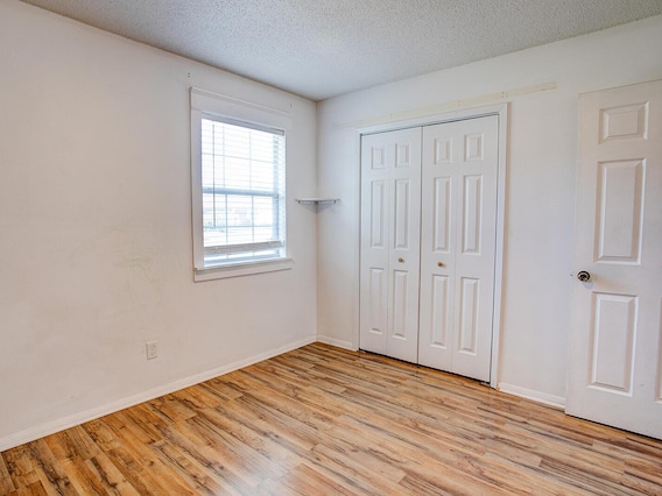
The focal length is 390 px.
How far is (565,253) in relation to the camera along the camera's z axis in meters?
2.72

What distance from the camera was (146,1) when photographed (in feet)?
6.91

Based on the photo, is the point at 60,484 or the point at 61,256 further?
the point at 61,256

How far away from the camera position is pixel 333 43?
2665mm

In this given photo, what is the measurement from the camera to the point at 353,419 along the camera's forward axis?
2517mm

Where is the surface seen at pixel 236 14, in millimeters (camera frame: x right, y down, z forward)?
(-553, -1354, 2249)

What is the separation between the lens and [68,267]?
7.62 ft

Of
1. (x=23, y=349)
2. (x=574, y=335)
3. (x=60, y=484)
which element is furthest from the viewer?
(x=574, y=335)

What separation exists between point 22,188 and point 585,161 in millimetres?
3336

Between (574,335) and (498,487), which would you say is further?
(574,335)

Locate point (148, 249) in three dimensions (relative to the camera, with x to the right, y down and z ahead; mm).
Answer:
(-1284, 12, 2703)

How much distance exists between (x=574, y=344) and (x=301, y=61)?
2730 millimetres

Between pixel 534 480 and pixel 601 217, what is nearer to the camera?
pixel 534 480

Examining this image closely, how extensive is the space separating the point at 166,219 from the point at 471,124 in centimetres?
242

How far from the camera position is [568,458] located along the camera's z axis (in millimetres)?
2158

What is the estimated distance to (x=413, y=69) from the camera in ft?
10.4

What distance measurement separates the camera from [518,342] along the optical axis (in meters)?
2.94

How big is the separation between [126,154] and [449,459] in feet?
8.86

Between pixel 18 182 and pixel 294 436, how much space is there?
2.14 metres

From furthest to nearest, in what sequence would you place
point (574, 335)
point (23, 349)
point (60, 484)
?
point (574, 335)
point (23, 349)
point (60, 484)

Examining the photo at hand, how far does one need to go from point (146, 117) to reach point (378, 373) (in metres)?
2.66

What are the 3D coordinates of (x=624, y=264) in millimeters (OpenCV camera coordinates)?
(1751, 101, 2417)

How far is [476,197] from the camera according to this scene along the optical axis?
10.1 ft
